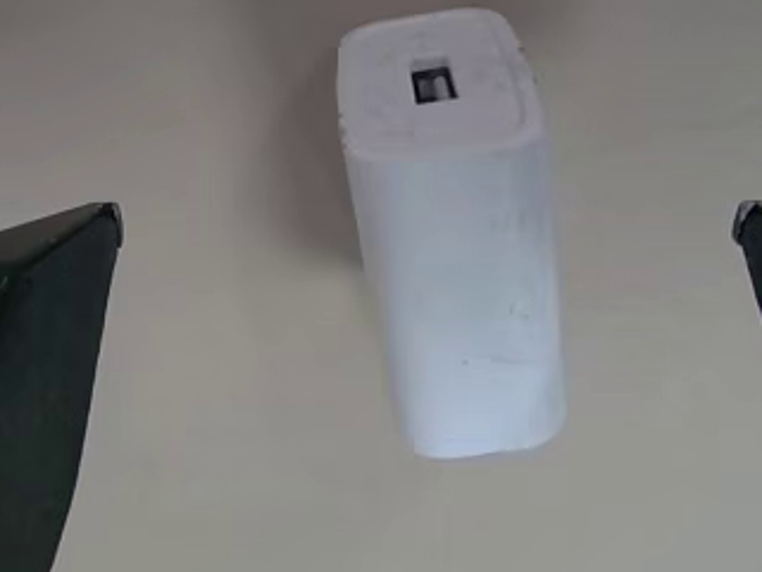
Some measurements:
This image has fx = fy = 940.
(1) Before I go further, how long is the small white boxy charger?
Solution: 5.4cm
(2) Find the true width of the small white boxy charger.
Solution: 2.1cm
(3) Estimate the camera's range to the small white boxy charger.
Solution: 10.0cm
